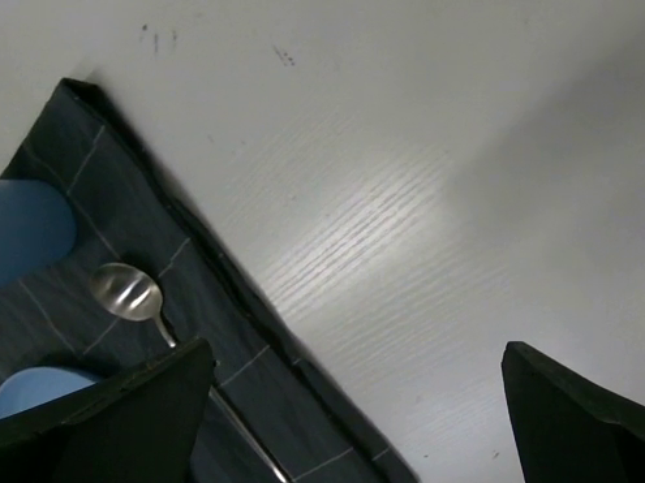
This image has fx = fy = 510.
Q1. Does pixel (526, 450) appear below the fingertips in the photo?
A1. Yep.

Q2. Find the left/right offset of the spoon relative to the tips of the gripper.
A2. 17.3 centimetres to the left.

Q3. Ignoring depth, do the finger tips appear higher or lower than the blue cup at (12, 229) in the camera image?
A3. Lower.

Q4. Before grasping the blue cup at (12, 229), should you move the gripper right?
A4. Nope.

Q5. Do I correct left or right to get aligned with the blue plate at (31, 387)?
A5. Left.

